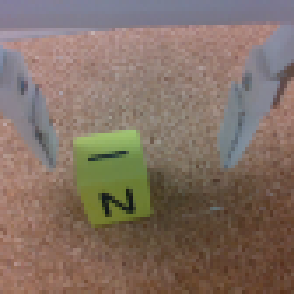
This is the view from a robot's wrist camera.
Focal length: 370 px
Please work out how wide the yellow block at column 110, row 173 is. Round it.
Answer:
roughly 0.03 m
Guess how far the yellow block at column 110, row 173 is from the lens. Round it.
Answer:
roughly 0.18 m
